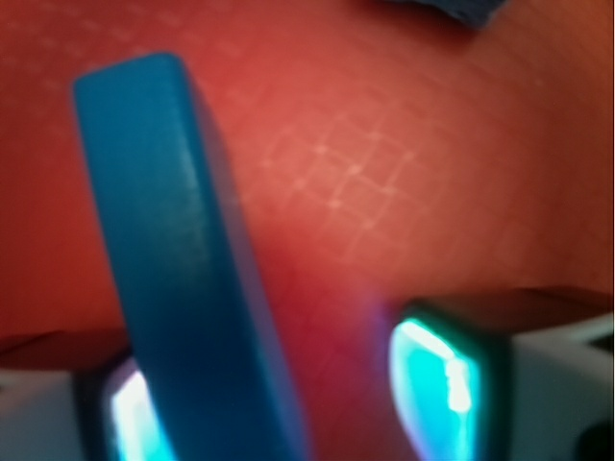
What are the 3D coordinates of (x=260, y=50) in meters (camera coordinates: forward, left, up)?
(0.068, 0.007, 0.041)

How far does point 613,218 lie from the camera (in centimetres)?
6.9

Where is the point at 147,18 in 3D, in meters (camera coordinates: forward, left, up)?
(0.068, 0.033, 0.049)

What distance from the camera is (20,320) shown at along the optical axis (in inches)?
2.69

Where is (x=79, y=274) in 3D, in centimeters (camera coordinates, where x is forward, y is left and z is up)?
(6.8, 4.8, -0.9)

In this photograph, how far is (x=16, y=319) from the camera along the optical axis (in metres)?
0.07

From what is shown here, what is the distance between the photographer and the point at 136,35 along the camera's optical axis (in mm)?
68

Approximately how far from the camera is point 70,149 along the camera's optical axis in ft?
0.22

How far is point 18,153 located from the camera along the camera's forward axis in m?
0.07

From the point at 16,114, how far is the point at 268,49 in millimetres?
61

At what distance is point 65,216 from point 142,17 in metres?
0.05

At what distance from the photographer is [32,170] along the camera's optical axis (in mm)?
68

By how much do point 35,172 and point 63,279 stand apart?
0.084ft

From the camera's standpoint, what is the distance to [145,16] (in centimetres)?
6.8

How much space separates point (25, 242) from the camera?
0.07m

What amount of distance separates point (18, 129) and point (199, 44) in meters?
0.05
